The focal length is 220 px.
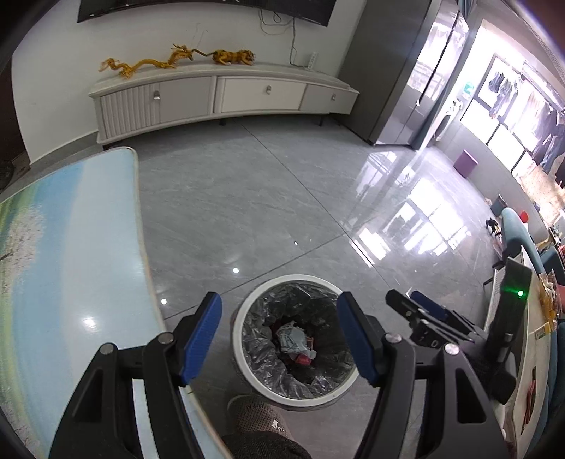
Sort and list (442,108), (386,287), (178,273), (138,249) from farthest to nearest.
(442,108), (386,287), (178,273), (138,249)

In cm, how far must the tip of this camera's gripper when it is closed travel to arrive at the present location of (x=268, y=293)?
25.4

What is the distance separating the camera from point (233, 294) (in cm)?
62.3

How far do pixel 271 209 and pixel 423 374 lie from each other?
2.731 feet

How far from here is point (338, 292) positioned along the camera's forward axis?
40.5 cm

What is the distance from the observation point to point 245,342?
32.2 cm

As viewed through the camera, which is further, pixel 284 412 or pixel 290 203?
pixel 290 203

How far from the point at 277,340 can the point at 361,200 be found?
876 mm

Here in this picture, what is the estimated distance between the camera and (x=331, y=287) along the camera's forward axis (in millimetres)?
410

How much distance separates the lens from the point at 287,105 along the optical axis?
3.989 feet

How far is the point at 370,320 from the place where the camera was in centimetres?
8.9

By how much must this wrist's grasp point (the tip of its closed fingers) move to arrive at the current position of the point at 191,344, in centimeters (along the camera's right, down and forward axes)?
(-3.5, 0.8, -5.7)

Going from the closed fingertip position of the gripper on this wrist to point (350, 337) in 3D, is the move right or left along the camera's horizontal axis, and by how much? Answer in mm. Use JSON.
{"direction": "right", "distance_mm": 34}

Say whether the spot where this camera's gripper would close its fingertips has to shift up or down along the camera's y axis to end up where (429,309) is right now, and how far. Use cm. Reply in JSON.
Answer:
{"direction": "down", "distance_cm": 5.1}

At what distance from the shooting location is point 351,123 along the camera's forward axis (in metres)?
1.617

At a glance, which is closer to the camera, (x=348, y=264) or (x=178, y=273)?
(x=178, y=273)

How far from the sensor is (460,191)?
6.120ft

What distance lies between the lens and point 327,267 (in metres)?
0.768

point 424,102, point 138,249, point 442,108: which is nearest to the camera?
point 138,249

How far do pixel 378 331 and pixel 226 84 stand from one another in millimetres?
1207

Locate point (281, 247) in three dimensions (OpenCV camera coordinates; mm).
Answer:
(5, 32, 771)

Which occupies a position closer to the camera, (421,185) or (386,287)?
(386,287)

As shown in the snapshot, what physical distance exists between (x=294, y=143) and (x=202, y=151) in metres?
0.563

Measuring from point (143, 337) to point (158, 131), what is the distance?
1.317 metres

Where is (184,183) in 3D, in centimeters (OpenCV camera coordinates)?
(-40.4, -23.1, 83.8)

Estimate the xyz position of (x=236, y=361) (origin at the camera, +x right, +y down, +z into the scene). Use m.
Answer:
(-0.067, 0.190, 0.292)

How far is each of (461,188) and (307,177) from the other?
2.359 meters
